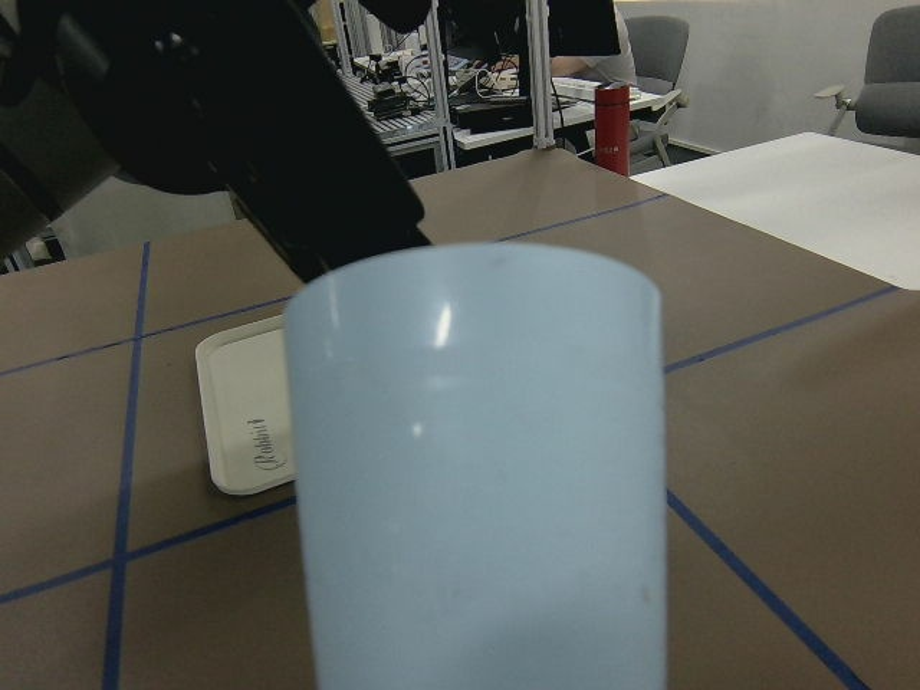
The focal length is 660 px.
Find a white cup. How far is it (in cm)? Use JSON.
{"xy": [477, 384], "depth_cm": 12.9}
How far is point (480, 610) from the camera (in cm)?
12.7
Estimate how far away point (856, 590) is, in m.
0.410
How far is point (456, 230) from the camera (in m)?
1.033
